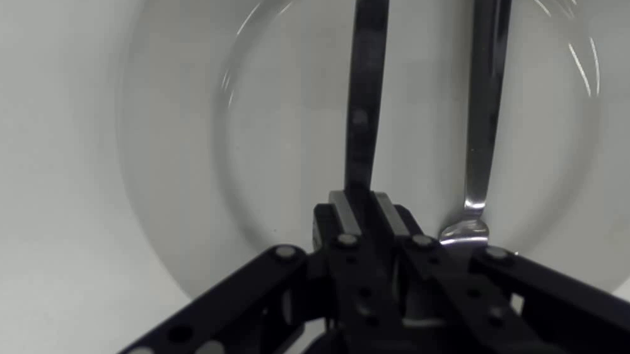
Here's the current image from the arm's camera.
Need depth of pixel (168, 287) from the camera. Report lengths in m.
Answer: about 0.238 m
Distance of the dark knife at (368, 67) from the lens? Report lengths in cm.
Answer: about 15.3 cm
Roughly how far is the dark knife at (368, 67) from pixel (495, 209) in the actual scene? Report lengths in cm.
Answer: about 11.3 cm
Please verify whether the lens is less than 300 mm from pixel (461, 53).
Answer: yes
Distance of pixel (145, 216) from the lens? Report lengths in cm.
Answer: about 20.3 cm
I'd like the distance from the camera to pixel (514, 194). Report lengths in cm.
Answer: about 22.1 cm
